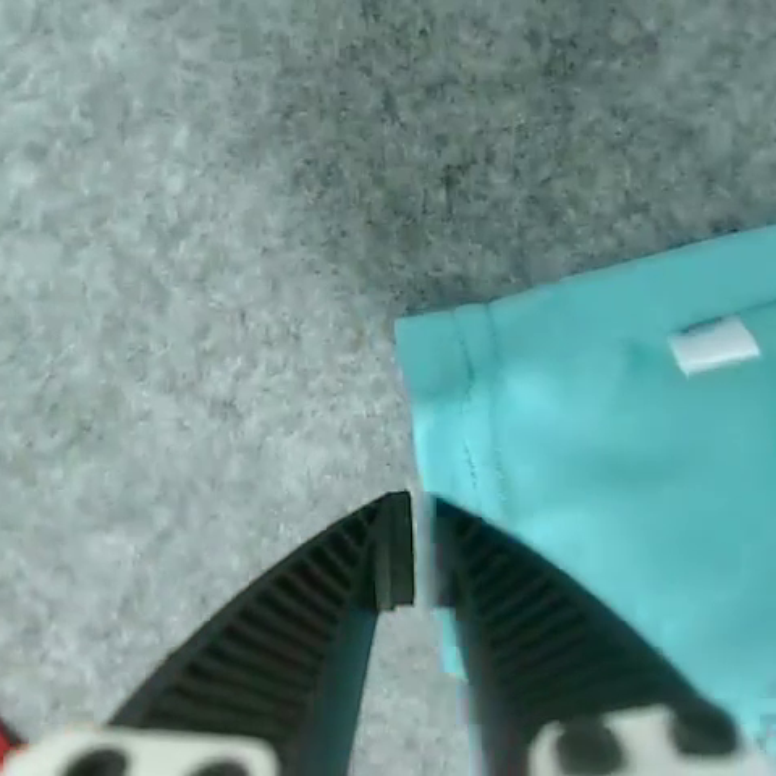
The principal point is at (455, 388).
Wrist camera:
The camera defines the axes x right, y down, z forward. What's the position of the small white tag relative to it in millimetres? (50, -8, 141)
